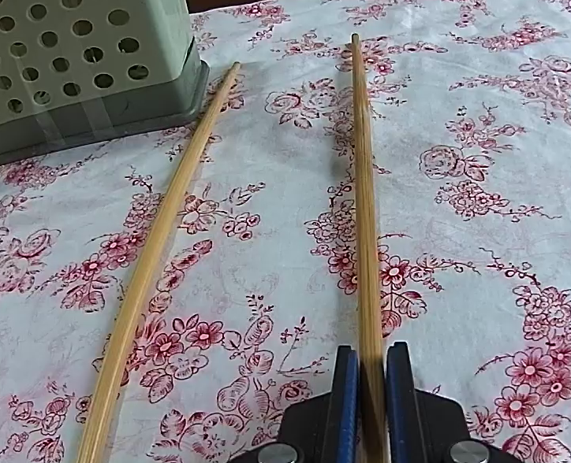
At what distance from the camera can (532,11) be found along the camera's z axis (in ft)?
0.846

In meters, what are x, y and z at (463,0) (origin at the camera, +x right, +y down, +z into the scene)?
(0.108, -0.150, 0.272)

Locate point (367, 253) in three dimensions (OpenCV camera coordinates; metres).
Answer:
(0.025, 0.007, 0.148)

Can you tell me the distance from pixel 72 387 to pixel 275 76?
0.553 ft

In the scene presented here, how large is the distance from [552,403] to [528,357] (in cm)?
1.5

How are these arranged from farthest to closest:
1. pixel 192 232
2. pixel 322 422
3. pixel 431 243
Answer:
pixel 192 232
pixel 431 243
pixel 322 422

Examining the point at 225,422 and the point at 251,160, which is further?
the point at 251,160

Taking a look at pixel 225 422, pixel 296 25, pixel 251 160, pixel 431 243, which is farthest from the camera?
pixel 296 25

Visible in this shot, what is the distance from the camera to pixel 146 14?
0.584 feet

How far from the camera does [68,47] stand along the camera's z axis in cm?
18.6

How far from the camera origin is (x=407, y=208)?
16.2cm

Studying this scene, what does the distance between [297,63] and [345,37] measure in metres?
0.037

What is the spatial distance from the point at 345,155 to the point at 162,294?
8.6 centimetres

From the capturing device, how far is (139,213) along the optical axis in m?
0.182

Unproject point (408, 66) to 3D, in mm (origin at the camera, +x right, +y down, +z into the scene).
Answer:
(58, -81, 224)

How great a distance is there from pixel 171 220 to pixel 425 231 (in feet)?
0.294

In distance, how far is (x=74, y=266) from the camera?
0.170m

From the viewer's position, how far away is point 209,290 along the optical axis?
0.152m

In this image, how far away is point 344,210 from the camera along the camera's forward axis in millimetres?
166

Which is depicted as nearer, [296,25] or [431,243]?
[431,243]

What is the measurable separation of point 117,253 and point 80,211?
0.117 feet

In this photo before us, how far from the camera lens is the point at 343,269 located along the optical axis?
0.149 metres

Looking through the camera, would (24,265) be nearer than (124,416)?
No
